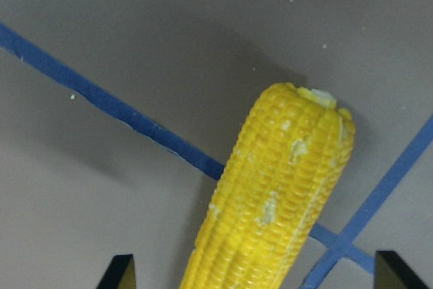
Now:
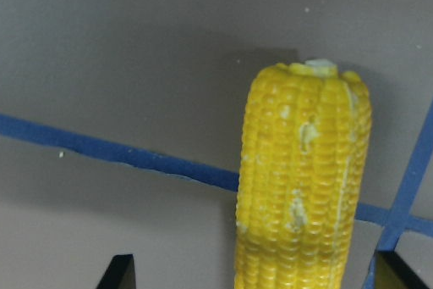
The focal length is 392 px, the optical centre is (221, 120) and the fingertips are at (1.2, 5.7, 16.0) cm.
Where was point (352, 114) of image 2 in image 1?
[338, 145]
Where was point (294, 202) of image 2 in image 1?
[269, 201]
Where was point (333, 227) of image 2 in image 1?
[293, 232]
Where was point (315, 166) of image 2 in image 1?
[295, 177]
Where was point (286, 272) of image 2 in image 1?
[242, 258]
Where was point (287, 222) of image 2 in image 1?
[257, 216]
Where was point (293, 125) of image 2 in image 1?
[288, 138]
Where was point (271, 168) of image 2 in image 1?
[259, 167]
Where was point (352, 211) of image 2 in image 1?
[311, 224]
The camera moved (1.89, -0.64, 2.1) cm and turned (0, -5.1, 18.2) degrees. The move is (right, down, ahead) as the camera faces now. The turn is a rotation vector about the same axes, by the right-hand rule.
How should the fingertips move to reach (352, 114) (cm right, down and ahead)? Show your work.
In image 1: (338, 145)
Lens distortion: small
Corrected for the turn = (338, 145) rotated by (0, 5.1, -18.2) degrees = (379, 101)
Shift in x = 379 − 352 = 27 px
Pixels from centre = 379 − 221 = 158 px
Depth = (focal length × move right − pixels from centre × move ahead) ÷ shift = (392 × 1.89 − 158 × 2.1) ÷ 27 = (740.88 − 331.8) ÷ 27 = 409.08 ÷ 27 = 15.2 cm
Right of the camera = (x − centre x) × depth ÷ focal length = (352 − 221) × 15.2 ÷ 392 = 5.1 cm
Down from the camera = (y − centre y) × depth ÷ focal length = (114 − 120) × 15.2 ÷ 392 = -0.2 cm
From the fingertips = (right, down, depth) − fingertips = (5.1, -0.2, 15.2) − (1.2, 5.7, 16.0) = (3.9, -5.9, -0.8) cm
Between the fingers? no
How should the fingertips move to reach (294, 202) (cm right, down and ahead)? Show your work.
In image 1: (269, 201)
Lens distortion: small
Corrected for the turn = (269, 201) rotated by (0, 5.1, -18.2) degrees = (328, 177)
Shift in x = 328 − 294 = 34 px
Pixels from centre = 328 − 221 = 107 px
Depth = (focal length × move right − pixels from centre × move ahead) ÷ shift = (392 × 1.89 − 107 × 2.1) ÷ 34 = (740.88 − 224.7) ÷ 34 = 516.18 ÷ 34 = 15.2 cm
Right of the camera = (x − centre x) × depth ÷ focal length = (294 − 221) × 15.2 ÷ 392 = 2.8 cm
Down from the camera = (y − centre y) × depth ÷ focal length = (202 − 120) × 15.2 ÷ 392 = 3.2 cm
From the fingertips = (right, down, depth) − fingertips = (2.8, 3.2, 15.2) − (1.2, 5.7, 16.0) = (1.6, -2.5, -0.8) cm
Between the fingers? no
